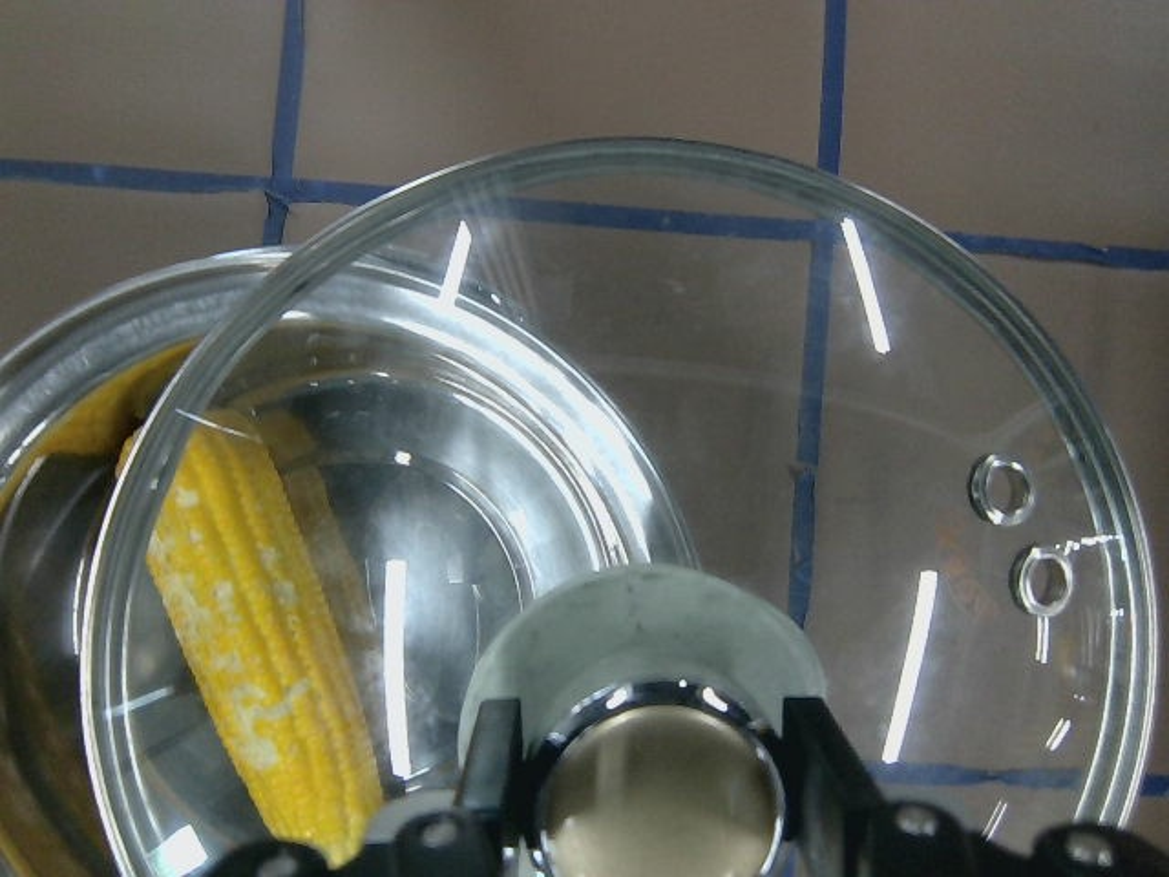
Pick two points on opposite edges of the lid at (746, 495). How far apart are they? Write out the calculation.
True span ≈ 22.5 cm
Endpoints: (110, 515), (1127, 484)
Span in pixels = √((1127 - 110)² + (515 - 484)²) = 1017 px
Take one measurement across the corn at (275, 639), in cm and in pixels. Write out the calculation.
True span ≈ 4.6 cm
Endpoints: (193, 672), (331, 618)
Span in pixels = √((331 - 193)² + (672 - 618)²) = 148 px
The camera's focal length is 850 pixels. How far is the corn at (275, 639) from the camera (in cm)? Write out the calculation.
Distance from the camera = focal length × true span / span in pixels = 850 × 4.6 / 148 = 26.4 cm
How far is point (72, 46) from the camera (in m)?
0.365
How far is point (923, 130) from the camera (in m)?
0.380
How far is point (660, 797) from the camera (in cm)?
13.2
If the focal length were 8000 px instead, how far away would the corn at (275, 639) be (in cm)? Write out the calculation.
Distance from the camera = focal length × true span / span in pixels = 8000 × 4.6 / 148 = 248.6 cm
